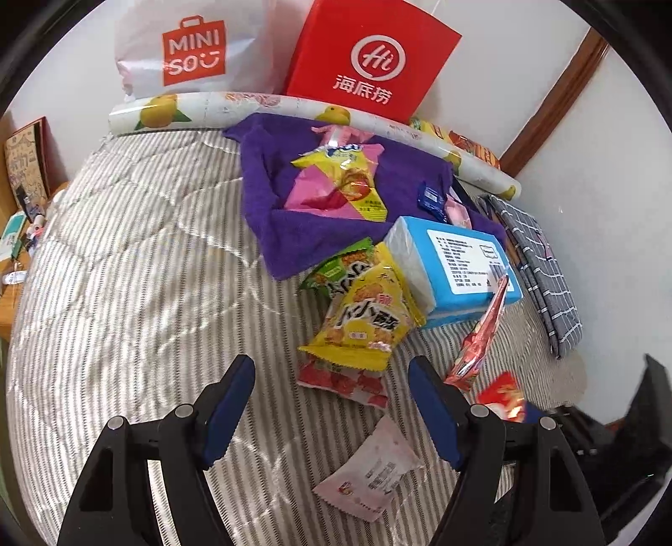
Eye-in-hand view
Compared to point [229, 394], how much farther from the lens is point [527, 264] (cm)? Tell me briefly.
It's 28.1 cm farther away.

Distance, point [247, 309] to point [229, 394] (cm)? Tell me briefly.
It's about 11.0 cm.

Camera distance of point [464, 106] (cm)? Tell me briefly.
Around 46.1 cm.

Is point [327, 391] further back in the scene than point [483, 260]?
no

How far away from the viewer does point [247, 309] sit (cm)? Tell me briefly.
Estimated at 18.7 cm.

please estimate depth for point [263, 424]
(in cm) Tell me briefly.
15.0 cm.

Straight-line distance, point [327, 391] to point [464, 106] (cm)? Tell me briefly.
Looks like 69.7 cm.

